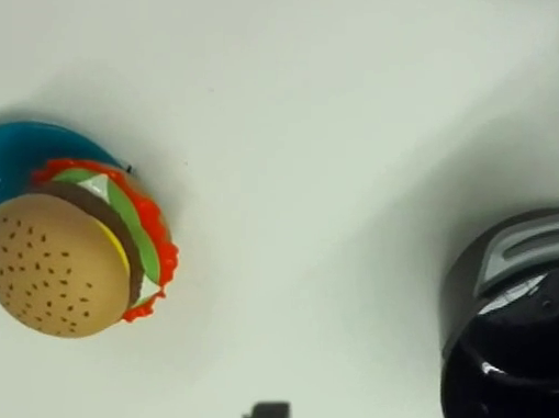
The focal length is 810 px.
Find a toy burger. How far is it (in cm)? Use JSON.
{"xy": [79, 255], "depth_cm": 32.5}
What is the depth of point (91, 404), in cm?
44.7
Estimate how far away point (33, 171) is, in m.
0.370
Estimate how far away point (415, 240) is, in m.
0.390
